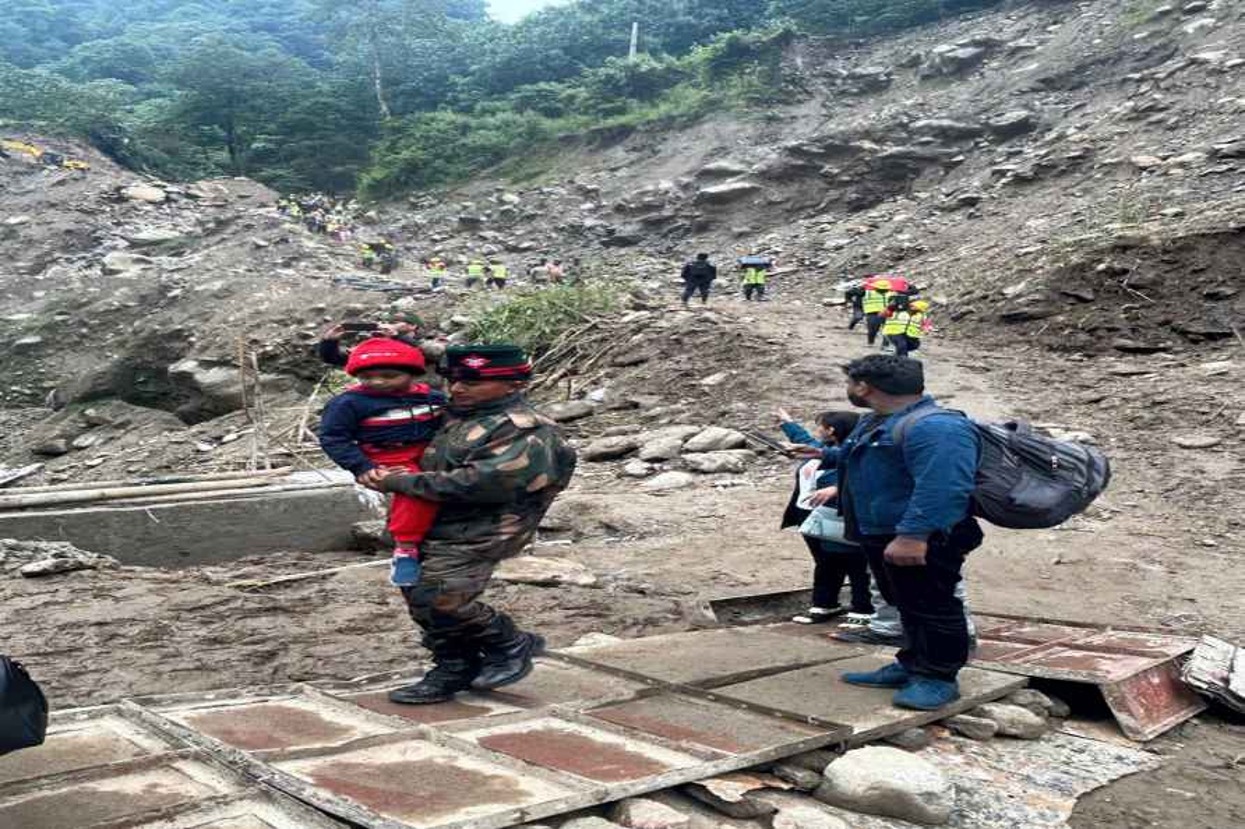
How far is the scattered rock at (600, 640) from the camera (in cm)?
503.1
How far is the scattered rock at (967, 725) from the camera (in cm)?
363.3
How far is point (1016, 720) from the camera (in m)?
3.705
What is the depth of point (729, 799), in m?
2.920
